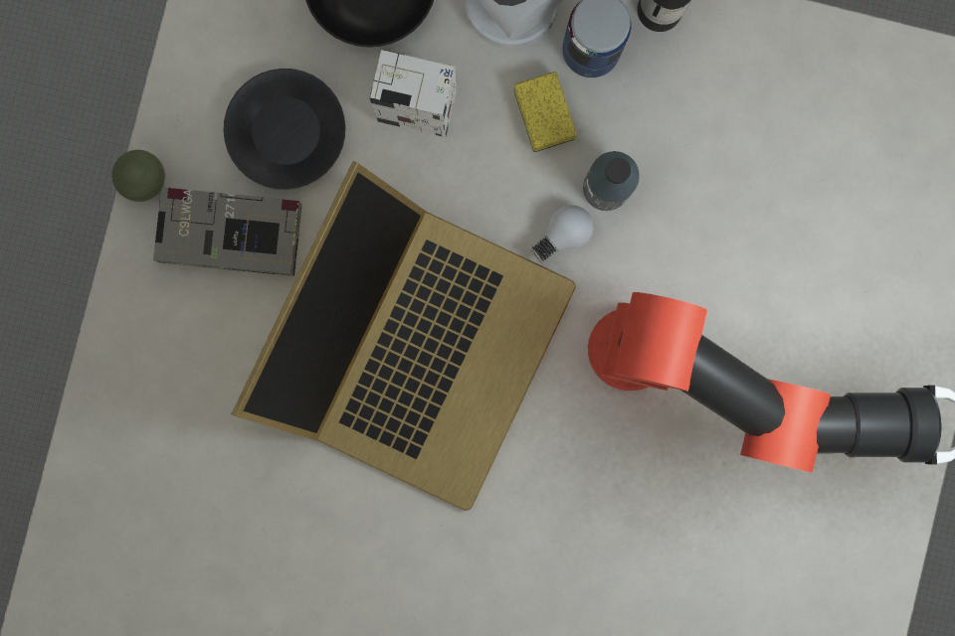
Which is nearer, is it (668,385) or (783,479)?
(668,385)

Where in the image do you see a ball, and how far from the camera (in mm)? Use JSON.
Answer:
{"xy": [138, 175], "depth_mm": 1812}

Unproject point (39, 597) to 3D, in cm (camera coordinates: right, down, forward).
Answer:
(-56.6, 36.2, 185.4)

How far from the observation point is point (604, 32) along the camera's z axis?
1737mm

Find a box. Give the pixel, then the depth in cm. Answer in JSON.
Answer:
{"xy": [228, 232], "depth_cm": 183.9}

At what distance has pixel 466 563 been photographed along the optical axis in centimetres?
185.7

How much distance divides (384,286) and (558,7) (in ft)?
1.43

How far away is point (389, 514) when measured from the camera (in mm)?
1860

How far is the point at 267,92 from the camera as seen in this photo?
73.80 inches

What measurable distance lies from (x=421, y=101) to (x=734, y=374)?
0.51 meters

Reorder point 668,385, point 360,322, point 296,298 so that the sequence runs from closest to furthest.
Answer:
point 668,385
point 296,298
point 360,322

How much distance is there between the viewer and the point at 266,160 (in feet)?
6.15

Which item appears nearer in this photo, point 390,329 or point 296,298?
point 296,298

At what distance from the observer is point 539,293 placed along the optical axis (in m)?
1.86

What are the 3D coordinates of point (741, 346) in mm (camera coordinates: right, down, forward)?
(344, 37, 1871)

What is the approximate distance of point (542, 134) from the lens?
1.85 metres

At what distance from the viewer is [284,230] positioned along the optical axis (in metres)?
1.84

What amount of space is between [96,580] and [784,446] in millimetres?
900

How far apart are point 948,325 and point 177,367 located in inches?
39.63
